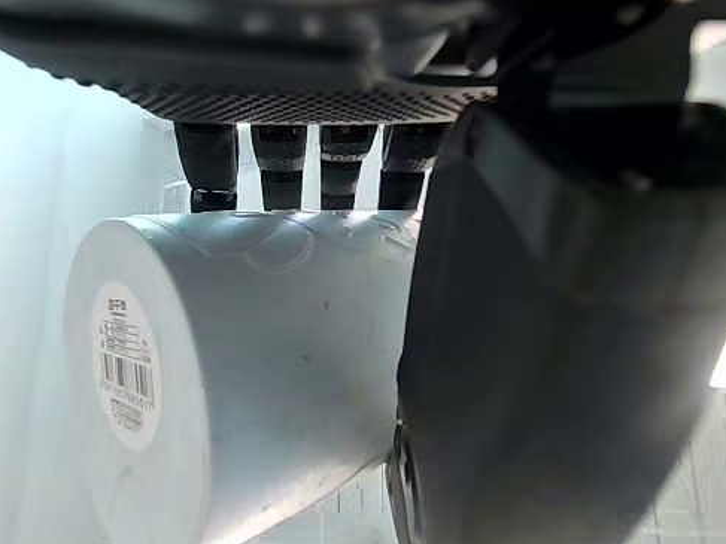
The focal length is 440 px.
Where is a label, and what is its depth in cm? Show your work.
Location: (125, 349)
Opposite edges: (126, 286), (126, 444)
Size in pixels = 444 − 286 = 158 px
Real size ≈ 3.1 cm
Depth = focal length × real size / size in pixels = 440 × 3.1 / 158 = 8.6 cm
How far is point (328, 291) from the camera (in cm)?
8.3
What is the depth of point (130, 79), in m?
0.064
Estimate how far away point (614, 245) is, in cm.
4.2
